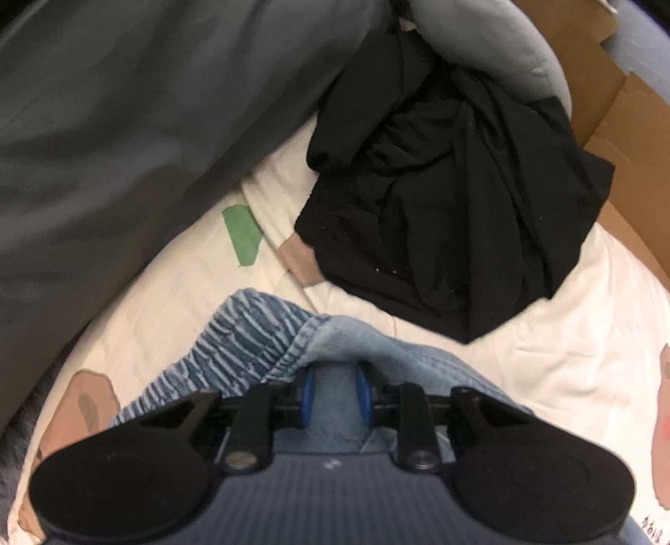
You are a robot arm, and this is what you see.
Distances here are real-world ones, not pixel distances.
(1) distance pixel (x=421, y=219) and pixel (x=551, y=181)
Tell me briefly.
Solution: Just about 10.4 centimeters.
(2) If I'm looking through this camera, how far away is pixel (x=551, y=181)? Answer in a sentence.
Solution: It's 16.8 centimeters away.
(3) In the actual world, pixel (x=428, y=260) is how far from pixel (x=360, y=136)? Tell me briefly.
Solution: Just about 9.5 centimeters.
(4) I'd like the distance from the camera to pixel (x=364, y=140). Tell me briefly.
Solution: Roughly 19.0 centimeters from the viewpoint.
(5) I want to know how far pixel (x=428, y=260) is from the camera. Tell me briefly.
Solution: Roughly 20.0 centimeters.
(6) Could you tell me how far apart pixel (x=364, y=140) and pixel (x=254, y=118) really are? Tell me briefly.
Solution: About 7.6 centimeters.
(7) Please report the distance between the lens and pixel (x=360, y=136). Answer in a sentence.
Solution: I'd estimate 18.7 centimeters.
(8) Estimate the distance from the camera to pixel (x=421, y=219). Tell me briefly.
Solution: Around 20.0 centimeters.
